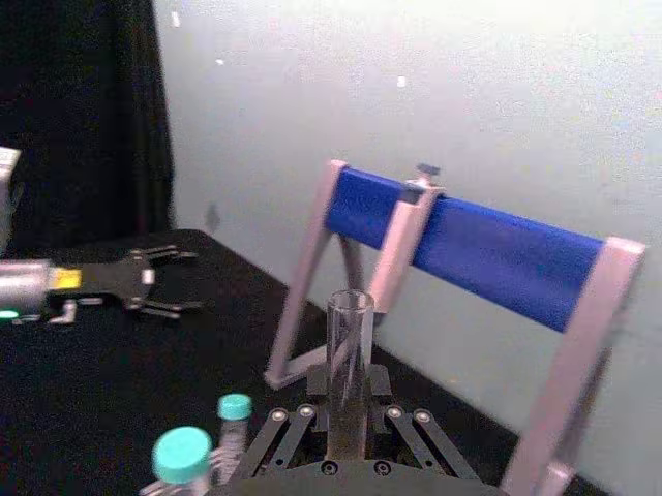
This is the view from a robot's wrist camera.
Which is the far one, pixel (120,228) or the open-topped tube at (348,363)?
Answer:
pixel (120,228)
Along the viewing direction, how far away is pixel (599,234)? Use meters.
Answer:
about 0.37 m
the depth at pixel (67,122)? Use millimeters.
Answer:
about 878 mm
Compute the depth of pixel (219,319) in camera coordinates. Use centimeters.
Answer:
about 63 cm
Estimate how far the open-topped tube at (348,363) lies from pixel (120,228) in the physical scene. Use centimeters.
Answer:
about 104 cm
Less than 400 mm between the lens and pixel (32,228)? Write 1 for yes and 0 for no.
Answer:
0
